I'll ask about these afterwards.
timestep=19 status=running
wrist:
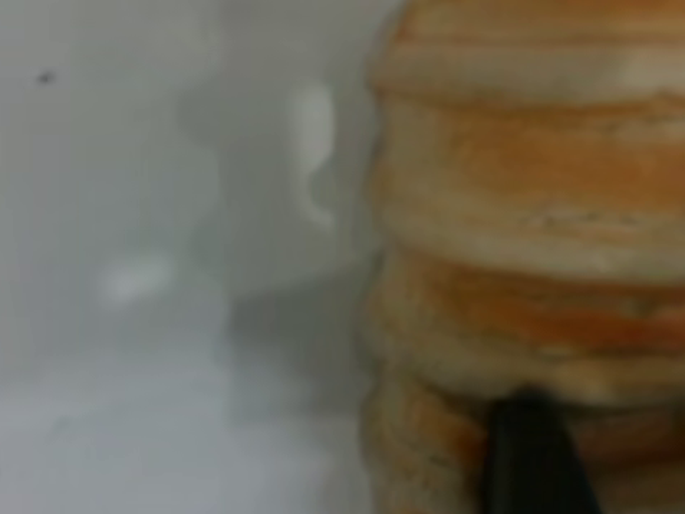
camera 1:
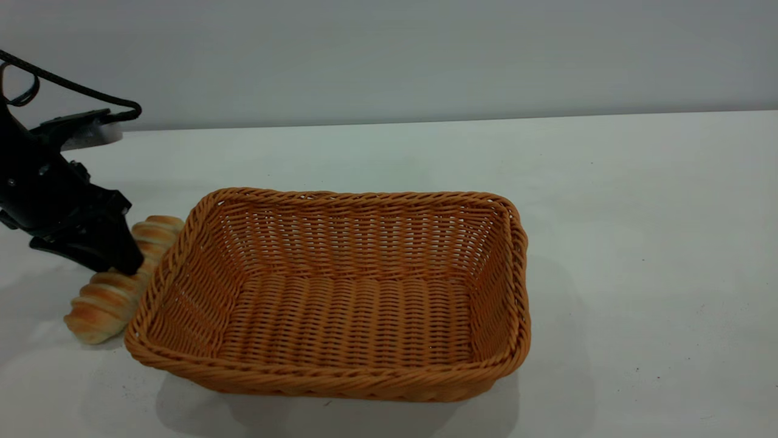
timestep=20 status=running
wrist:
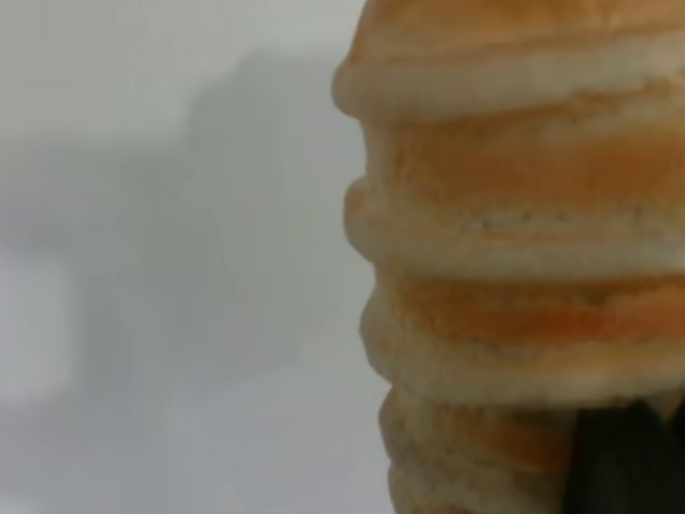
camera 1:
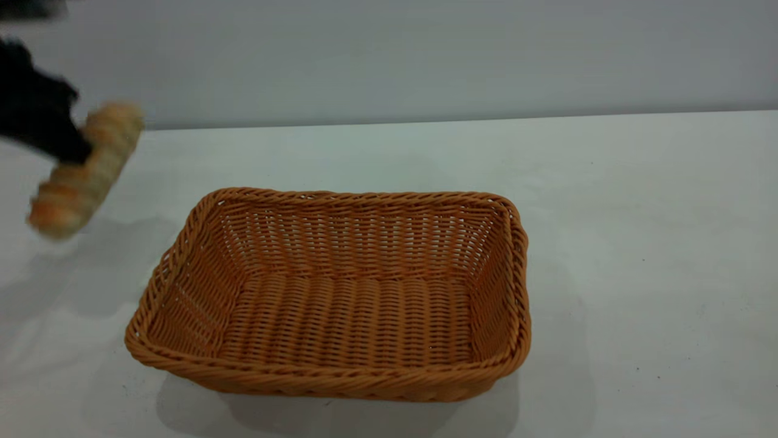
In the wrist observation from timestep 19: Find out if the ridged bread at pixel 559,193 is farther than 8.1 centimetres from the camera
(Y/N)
Y.
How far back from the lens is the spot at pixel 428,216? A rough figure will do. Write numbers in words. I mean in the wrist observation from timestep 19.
Fourteen centimetres.
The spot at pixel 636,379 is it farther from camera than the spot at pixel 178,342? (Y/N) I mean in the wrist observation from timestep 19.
N.
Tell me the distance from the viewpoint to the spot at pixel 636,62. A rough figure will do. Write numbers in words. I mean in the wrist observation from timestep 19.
Twelve centimetres.
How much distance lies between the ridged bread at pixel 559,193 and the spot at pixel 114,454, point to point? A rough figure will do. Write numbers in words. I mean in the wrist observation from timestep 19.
Eight centimetres.
